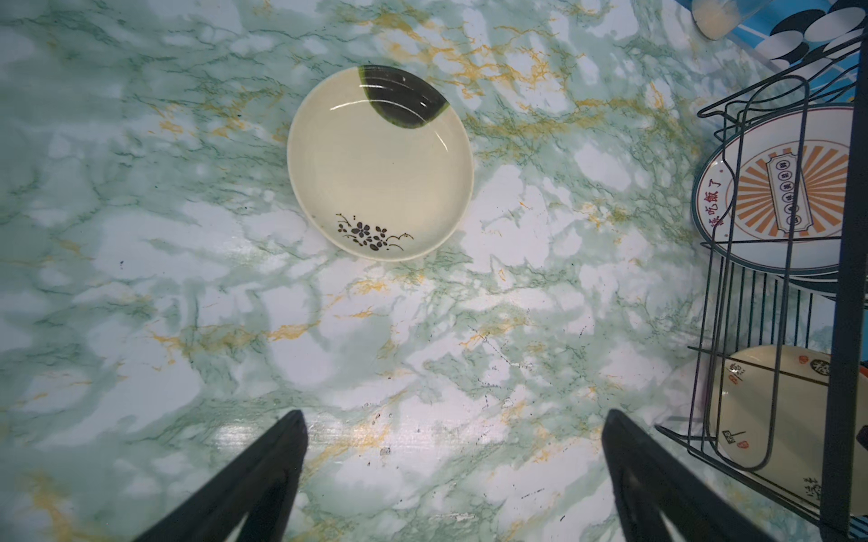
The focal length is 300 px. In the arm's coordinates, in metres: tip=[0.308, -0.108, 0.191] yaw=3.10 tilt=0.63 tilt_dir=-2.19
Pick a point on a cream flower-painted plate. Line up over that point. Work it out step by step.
Cream flower-painted plate: at (378, 145)
Going straight down, the gripper lands at: (371, 327)
Offset right in the picture: about 0.004 m
Offset up in the picture: about 0.147 m
Picture right, in the arm's axes = (cos(yaw), sin(yaw)) = (cos(3.10), sin(3.10)) = (-0.999, 0.042)
Picture up, in the arm's axes = (-sin(yaw), cos(yaw)) = (-0.042, -0.999)
Move = offset right * picture right + offset up * picture up = 0.004 * (-0.999, 0.042) + 0.147 * (-0.042, -0.999) = (-0.010, -0.147) m
Goal = tip + move = (0.308, -0.108) + (-0.010, -0.147) = (0.298, -0.255) m
Distance to move = sqrt((-0.010)^2 + (-0.147)^2) = 0.147 m
Already lined up (within 0.02 m)? 0.147 >= 0.02, so no
